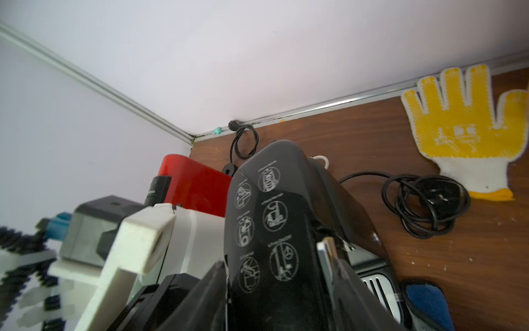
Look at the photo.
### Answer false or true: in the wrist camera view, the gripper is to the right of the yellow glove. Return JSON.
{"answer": "false"}

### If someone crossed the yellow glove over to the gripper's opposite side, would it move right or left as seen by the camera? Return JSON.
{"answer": "left"}

